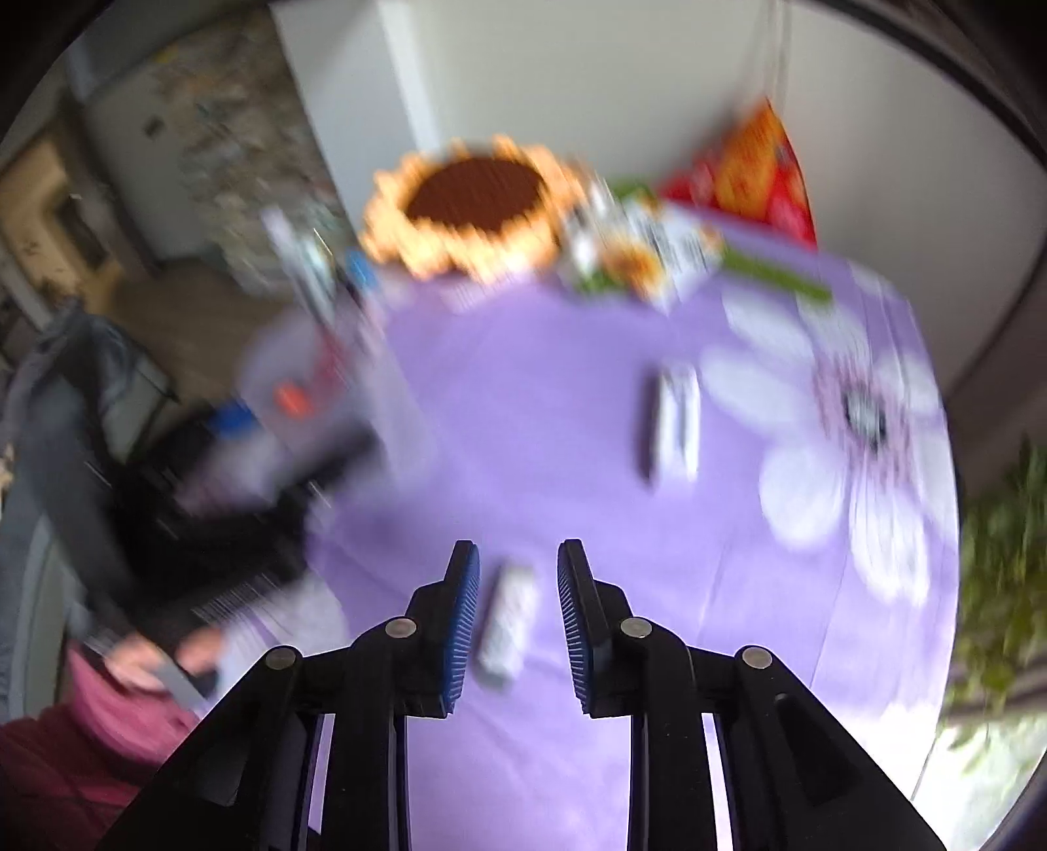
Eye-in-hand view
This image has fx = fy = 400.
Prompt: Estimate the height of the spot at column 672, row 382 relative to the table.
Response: Approximately 1.7 centimetres.

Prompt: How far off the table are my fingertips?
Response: Approximately 7.3 centimetres.

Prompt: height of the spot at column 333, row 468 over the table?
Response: Approximately 7.4 centimetres.

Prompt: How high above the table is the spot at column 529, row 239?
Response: Approximately 2.9 centimetres.

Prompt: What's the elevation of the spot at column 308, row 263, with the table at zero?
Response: Approximately 12.2 centimetres.

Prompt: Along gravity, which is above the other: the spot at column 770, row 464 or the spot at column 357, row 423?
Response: The spot at column 357, row 423.

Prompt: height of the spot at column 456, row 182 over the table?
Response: Approximately 6.7 centimetres.

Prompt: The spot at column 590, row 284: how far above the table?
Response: Approximately 2.5 centimetres.

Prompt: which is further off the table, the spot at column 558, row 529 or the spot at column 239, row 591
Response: The spot at column 239, row 591.

